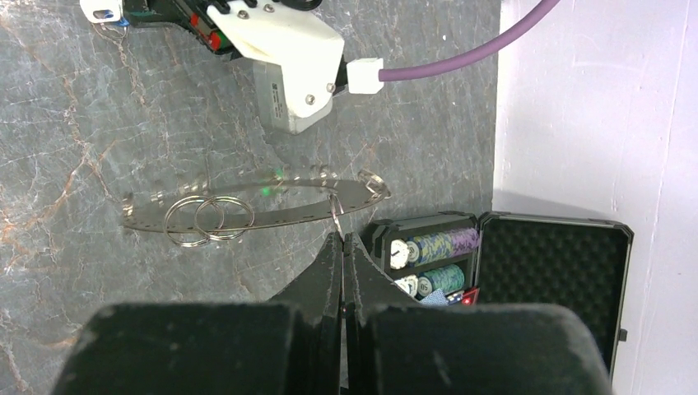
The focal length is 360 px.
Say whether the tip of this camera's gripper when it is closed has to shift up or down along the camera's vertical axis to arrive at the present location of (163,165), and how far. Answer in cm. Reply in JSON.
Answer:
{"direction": "up", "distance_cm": 4.7}

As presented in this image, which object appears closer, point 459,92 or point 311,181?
point 311,181

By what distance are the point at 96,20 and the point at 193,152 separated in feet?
0.407

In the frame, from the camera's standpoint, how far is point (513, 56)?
624mm

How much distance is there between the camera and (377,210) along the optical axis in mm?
490

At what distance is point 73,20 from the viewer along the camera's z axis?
0.271 meters

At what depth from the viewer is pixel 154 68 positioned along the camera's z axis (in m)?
0.308

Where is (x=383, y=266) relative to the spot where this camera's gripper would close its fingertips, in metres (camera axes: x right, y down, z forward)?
(0.045, 0.064, 0.278)

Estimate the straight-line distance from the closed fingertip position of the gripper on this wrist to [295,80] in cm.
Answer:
8.7

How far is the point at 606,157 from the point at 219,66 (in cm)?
55.9

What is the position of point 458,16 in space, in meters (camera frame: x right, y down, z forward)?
(0.169, -0.278, 0.538)

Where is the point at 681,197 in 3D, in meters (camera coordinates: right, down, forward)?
(0.452, -0.002, 0.477)

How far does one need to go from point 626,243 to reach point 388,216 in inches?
13.45

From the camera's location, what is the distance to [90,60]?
0.921 feet

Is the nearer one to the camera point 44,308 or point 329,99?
point 329,99

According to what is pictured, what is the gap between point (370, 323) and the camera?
39 millimetres

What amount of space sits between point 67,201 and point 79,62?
0.362ft

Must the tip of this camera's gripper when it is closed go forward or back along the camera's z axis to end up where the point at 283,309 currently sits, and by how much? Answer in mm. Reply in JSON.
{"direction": "back", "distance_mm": 115}

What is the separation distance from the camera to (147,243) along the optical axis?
1.060ft

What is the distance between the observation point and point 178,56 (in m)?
0.317

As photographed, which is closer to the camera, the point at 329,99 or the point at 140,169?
the point at 329,99

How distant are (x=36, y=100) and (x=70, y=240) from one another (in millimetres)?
111

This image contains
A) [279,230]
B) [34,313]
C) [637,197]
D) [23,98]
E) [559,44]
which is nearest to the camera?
[23,98]

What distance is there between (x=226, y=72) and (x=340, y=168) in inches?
6.65

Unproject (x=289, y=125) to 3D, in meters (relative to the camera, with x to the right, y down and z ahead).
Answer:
(-0.031, -0.039, 0.191)

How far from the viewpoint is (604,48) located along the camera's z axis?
0.522 metres

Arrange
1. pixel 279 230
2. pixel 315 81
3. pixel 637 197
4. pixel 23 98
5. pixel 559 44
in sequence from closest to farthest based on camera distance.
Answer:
pixel 315 81 → pixel 23 98 → pixel 279 230 → pixel 637 197 → pixel 559 44
